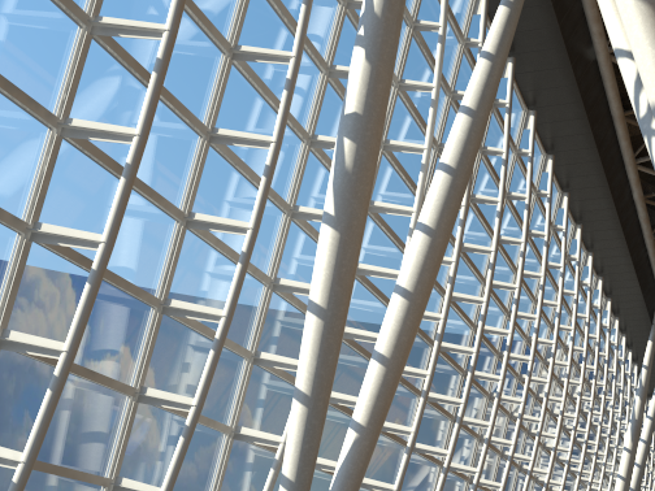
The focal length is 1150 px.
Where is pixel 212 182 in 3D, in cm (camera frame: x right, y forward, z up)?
(-145, 1510, 78)

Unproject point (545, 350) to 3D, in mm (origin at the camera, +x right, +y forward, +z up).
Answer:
(6622, 34447, -3151)

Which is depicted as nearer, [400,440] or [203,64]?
[203,64]

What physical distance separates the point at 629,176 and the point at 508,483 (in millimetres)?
9635

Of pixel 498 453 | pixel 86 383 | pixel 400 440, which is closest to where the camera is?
pixel 86 383

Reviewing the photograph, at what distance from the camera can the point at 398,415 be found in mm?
22954

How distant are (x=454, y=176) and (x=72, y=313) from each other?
762 centimetres

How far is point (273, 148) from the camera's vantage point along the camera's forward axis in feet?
46.9

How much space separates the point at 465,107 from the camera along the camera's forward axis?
62.3ft

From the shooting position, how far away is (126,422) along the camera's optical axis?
45.5 ft

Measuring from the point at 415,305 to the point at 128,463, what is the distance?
211 inches

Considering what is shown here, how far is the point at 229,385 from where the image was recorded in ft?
53.1

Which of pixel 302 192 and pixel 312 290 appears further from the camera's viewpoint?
pixel 302 192

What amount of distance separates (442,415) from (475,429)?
307 centimetres

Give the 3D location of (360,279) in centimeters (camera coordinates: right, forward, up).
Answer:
(58, 2009, -61)

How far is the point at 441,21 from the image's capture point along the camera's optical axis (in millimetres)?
20377

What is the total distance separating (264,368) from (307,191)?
9.07 ft

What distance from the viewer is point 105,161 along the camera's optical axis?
12834 millimetres

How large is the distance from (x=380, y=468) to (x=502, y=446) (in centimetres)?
966

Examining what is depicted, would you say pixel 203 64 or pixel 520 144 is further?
pixel 520 144

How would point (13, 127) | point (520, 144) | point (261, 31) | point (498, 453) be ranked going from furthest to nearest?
point (498, 453), point (520, 144), point (261, 31), point (13, 127)

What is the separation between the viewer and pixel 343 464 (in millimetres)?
16400

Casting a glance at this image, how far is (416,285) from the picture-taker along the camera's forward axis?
17.5 metres
